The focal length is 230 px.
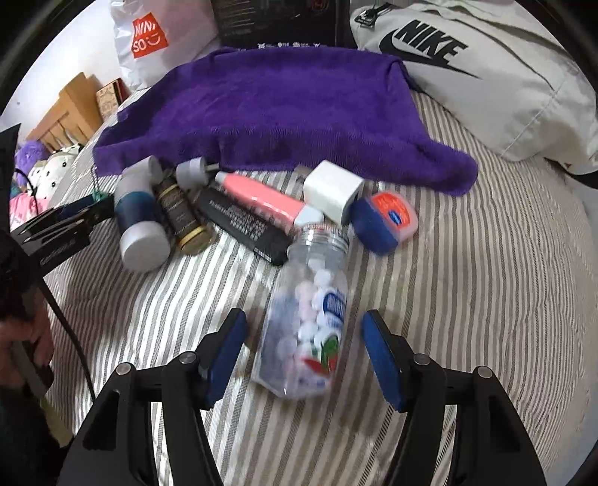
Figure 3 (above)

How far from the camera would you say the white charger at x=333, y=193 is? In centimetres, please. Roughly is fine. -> 12
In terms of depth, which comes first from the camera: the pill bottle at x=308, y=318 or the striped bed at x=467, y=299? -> pill bottle
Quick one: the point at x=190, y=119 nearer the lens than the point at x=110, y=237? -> No
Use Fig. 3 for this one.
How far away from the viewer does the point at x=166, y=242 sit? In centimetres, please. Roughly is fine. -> 13
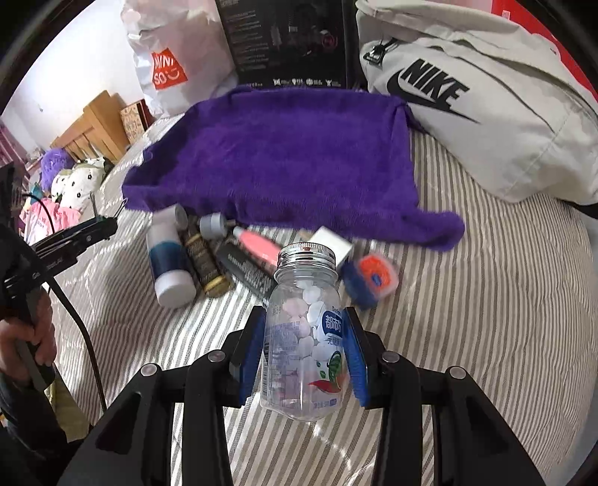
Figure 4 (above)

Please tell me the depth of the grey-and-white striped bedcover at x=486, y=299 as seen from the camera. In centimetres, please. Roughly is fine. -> 15
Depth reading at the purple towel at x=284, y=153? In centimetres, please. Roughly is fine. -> 24
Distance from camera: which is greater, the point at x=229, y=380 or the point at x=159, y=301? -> point at x=159, y=301
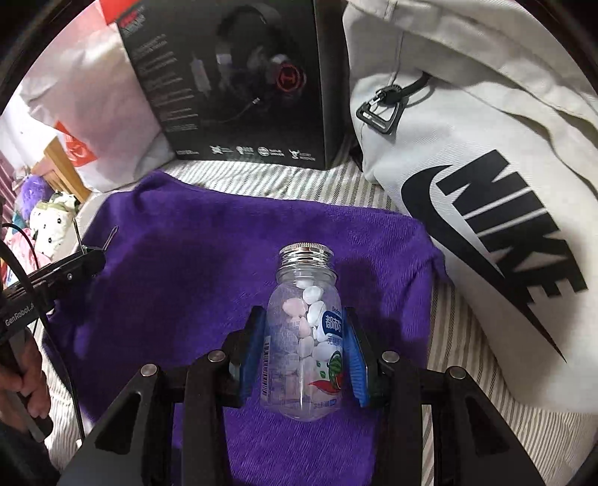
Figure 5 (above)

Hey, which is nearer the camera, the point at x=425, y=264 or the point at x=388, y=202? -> point at x=425, y=264
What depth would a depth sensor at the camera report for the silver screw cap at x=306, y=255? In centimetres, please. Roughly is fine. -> 12
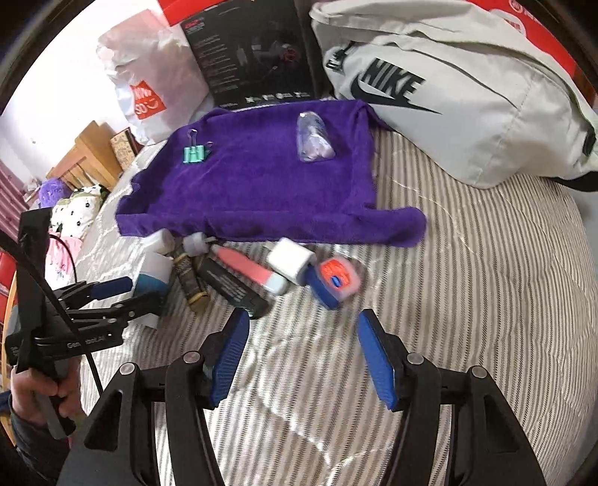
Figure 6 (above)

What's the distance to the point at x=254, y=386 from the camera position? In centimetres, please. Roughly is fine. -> 15
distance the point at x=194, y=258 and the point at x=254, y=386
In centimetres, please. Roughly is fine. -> 14
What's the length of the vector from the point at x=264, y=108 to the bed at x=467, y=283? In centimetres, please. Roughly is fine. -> 33
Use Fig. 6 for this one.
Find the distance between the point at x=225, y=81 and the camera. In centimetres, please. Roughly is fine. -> 32
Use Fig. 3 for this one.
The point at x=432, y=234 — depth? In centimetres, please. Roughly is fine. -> 14
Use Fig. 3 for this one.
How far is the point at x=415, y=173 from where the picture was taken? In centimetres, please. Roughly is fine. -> 13
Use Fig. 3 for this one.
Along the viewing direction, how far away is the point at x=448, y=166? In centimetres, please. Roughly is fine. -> 12
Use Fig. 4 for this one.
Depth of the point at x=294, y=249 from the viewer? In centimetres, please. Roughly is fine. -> 12
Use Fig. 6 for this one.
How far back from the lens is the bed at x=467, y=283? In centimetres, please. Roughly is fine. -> 16
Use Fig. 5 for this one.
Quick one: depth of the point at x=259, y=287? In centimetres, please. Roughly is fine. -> 15
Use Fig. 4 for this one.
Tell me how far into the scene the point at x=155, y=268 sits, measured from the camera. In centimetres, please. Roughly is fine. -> 16
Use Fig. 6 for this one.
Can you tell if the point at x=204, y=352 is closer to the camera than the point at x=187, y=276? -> Yes
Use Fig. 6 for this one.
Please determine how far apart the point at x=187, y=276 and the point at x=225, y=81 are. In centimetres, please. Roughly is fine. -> 36
